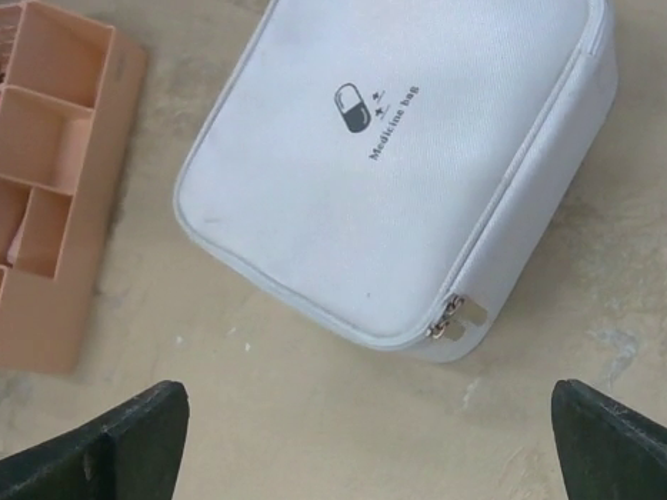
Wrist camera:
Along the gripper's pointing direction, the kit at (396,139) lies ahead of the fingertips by 243 mm.
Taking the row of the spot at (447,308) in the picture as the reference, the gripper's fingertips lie below it.
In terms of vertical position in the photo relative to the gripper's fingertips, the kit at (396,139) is further up.
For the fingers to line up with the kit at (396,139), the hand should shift 14 mm right.
